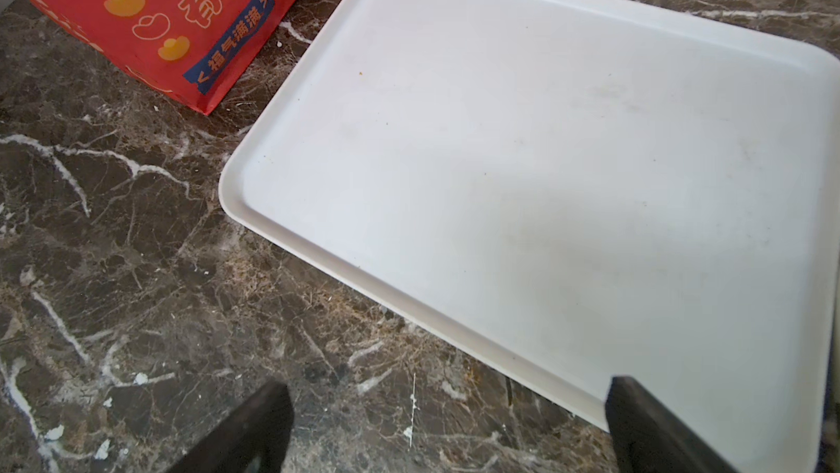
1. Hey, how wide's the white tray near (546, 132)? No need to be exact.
27 centimeters.
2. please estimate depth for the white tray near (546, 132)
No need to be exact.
25 centimeters.
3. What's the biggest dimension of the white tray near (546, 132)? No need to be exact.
38 centimeters.
